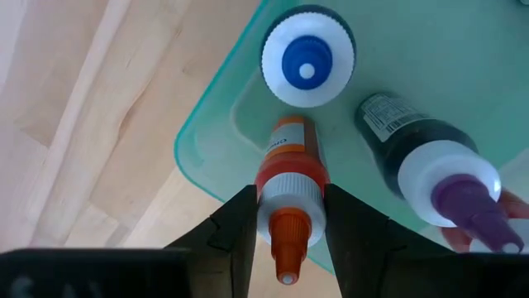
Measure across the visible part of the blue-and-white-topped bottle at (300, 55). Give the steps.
Real size ≈ 2.6 cm
Endpoints: (262, 53), (354, 59)
Apparent size = sqrt((354 - 262)^2 + (59 - 53)^2) = 92 px
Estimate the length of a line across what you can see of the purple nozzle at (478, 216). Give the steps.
Real size ≈ 1.2 cm
Endpoints: (466, 232), (492, 199)
Apparent size = sqrt((492 - 466)^2 + (232 - 199)^2) = 42 px
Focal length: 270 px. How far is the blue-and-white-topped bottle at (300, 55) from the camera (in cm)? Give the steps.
Distance = focal length * real size / apparent size = 270 * 2.6 / 92 = 7.6 cm
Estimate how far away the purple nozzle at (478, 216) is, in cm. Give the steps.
Distance = focal length * real size / apparent size = 270 * 1.2 / 42 = 7.7 cm
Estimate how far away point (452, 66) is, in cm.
16.1
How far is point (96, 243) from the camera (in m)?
0.256
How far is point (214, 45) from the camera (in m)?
0.176
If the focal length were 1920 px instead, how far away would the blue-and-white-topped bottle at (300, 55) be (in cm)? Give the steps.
Distance = focal length * real size / apparent size = 1920 * 2.6 / 92 = 54.3 cm
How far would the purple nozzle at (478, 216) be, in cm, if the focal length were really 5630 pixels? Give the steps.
Distance = focal length * real size / apparent size = 5630 * 1.2 / 42 = 160.9 cm
